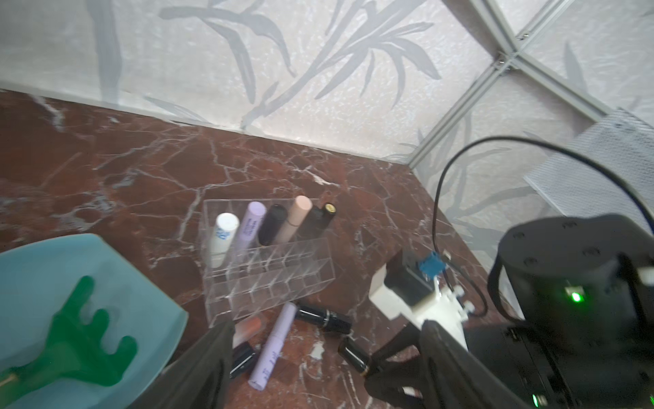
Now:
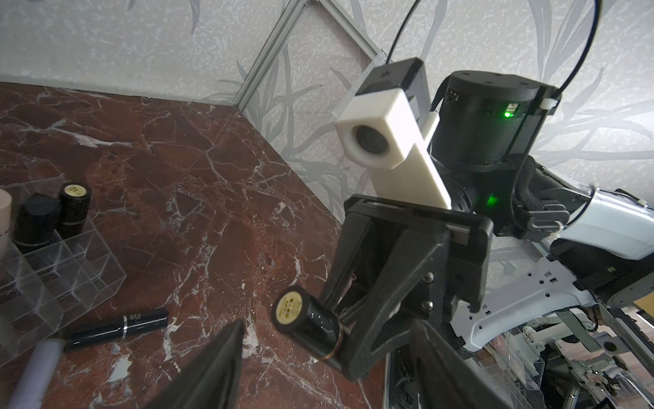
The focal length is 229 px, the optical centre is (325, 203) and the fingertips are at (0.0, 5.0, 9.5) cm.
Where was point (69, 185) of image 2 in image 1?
[327, 204]
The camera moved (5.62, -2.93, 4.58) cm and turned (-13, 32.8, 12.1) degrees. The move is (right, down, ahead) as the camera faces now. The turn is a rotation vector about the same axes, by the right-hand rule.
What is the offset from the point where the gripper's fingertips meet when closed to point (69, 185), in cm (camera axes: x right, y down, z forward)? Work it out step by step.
In image 1: (327, 204)
Lens distortion: small
Without the rotation = (327, 204) rotated by (13, -32.8, -12.1) degrees = (172, 161)
Shift in x = 172 - 69 = 103 px
Pixels from centre = 172 - 325 = -153 px
Depth = (focal length * move right - pixels from centre * move ahead) / shift = (229 * 5.62 - (-153) * 4.58) / 103 = (1286.98 - (-700.74)) / 103 = 1987.72 / 103 = 19.3 cm
Right of the camera ~ -21.7 cm
Down from the camera ~ -1.4 cm
Offset = (right, down, depth) - fingertips = (-21.7, -1.4, 19.3) - (0.0, 5.0, 9.5) = (-21.7, -6.4, 9.8) cm
Between the fingers? no
